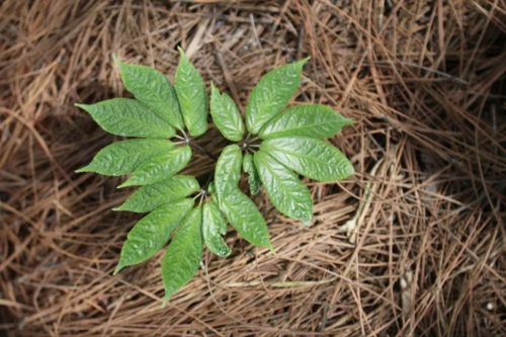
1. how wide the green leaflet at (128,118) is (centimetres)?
Approximately 2.6 cm.
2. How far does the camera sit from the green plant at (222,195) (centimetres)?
Approximately 49.4 cm.
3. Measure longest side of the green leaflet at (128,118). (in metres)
Approximately 0.072 m.
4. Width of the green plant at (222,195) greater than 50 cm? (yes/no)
No.
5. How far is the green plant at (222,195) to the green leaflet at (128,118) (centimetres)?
Approximately 8.7 cm.
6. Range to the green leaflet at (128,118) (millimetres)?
Approximately 506 mm.
